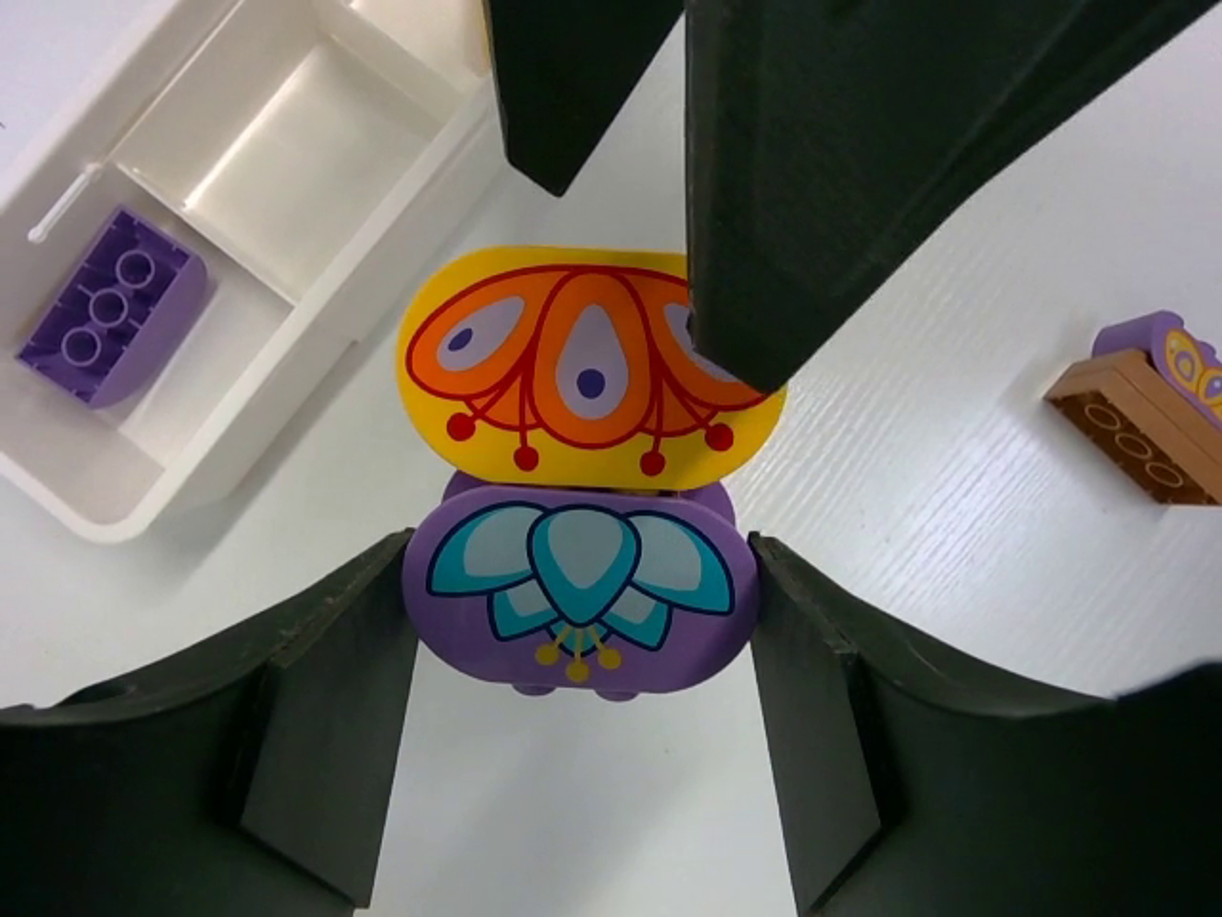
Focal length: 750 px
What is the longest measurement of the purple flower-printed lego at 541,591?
6.2 cm
